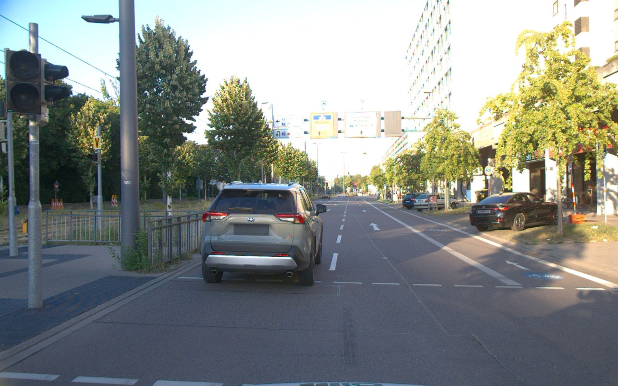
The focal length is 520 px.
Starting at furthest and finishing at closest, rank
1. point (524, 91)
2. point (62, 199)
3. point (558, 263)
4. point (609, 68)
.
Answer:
point (62, 199)
point (609, 68)
point (524, 91)
point (558, 263)

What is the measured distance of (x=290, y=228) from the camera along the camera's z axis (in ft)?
24.8

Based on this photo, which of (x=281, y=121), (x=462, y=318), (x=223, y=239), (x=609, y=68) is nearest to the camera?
(x=462, y=318)

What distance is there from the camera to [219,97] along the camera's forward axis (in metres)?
27.7

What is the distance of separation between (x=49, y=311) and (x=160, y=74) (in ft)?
35.7

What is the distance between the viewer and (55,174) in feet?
197

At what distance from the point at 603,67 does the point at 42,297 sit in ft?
78.3

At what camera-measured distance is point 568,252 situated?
46.8ft

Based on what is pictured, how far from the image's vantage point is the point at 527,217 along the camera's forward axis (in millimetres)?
20846

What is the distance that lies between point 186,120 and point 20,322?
36.6 ft

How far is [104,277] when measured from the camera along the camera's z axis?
9654mm

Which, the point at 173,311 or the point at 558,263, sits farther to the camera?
the point at 558,263

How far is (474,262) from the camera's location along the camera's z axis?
40.5 ft

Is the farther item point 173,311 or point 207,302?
point 207,302

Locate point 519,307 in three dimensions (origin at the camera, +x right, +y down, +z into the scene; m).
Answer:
(2.98, 1.62, 7.54)

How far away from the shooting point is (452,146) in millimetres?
35057

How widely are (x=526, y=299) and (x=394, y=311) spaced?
7.89ft

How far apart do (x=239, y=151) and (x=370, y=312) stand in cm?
2154

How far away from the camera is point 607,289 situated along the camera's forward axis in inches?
356

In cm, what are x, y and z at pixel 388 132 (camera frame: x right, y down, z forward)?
(569, -423, 3999)

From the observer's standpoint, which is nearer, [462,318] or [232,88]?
[462,318]

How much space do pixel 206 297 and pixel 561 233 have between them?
15.4m

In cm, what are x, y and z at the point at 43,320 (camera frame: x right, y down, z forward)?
(-330, 153, 634)
